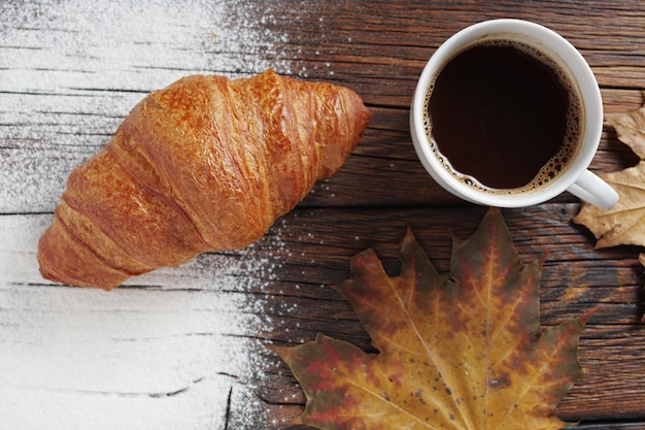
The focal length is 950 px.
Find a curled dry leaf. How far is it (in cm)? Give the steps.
Position in the image: (442, 345)
Edge pixels: (294, 373), (581, 321)
Apparent size = sqrt((581 - 294)^2 + (373 - 321)^2) = 292 px
Real size: about 13.4 cm
Depth = focal length * real size / apparent size = 950 * 13.4 / 292 = 43.6 cm
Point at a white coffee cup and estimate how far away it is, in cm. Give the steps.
Position in the image: (577, 77)
Edge pixels: (441, 46), (614, 203)
Apparent size = sqrt((614 - 441)^2 + (203 - 46)^2) = 234 px
Real size: about 9.9 cm
Depth = focal length * real size / apparent size = 950 * 9.9 / 234 = 40.2 cm
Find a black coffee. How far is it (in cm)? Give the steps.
Position in the image: (503, 116)
Edge pixels: (437, 76), (571, 157)
Apparent size = sqrt((571 - 437)^2 + (157 - 76)^2) = 157 px
Real size: about 6.9 cm
Depth = focal length * real size / apparent size = 950 * 6.9 / 157 = 41.8 cm
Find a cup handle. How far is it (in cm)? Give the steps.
Position in the image: (593, 191)
Edge pixels: (575, 182), (616, 201)
Apparent size = sqrt((616 - 575)^2 + (201 - 182)^2) = 45 px
Real size: about 2.0 cm
Depth = focal length * real size / apparent size = 950 * 2.0 / 45 = 42.2 cm
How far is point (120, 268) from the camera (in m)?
0.41
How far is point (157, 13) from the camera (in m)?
0.45
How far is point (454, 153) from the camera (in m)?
0.42
